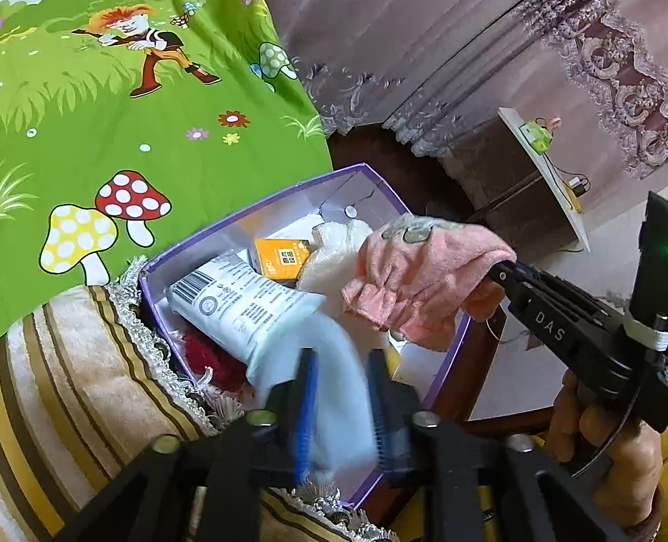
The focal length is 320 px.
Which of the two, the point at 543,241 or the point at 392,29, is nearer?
the point at 392,29

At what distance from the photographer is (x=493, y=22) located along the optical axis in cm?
100.9

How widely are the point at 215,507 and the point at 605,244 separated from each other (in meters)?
1.581

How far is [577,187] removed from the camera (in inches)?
46.97

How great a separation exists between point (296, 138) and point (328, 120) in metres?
0.900

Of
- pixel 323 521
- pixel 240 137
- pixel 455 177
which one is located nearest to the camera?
pixel 323 521

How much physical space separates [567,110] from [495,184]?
65.2 cm

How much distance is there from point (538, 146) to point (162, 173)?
4.241 ft

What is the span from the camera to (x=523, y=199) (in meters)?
1.564

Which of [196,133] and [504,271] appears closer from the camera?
[504,271]

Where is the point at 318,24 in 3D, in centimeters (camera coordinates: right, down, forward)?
(-4.3, -65.5, 65.6)

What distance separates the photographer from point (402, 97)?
1.439 meters

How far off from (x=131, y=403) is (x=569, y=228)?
1.771 meters

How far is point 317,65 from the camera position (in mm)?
791

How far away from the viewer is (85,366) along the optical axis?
111 mm

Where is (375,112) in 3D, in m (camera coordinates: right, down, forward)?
(0.207, -0.794, 1.440)

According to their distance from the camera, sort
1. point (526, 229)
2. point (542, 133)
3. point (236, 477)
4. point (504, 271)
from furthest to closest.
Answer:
point (526, 229)
point (542, 133)
point (504, 271)
point (236, 477)

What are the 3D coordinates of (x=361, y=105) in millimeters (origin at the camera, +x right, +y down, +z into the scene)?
(106, -663, 1148)

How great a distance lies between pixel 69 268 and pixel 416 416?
221 millimetres

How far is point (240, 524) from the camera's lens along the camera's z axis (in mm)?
42

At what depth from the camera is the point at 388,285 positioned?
0.214 meters

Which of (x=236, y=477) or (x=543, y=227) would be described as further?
(x=543, y=227)

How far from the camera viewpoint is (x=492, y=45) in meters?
1.096
